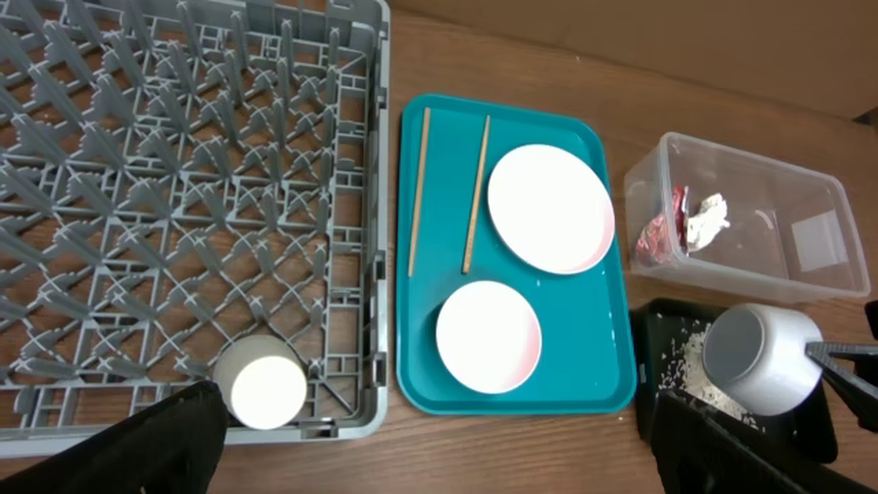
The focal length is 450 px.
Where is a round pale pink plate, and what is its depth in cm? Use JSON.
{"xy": [489, 335], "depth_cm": 50.7}
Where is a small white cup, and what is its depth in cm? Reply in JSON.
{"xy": [760, 368], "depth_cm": 42.8}
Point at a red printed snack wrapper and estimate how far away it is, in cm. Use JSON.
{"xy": [653, 242], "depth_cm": 57.8}
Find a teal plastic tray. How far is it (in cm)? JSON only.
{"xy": [580, 383], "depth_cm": 54.2}
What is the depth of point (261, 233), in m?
0.480
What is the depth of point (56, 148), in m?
0.439
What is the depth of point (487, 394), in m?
0.503
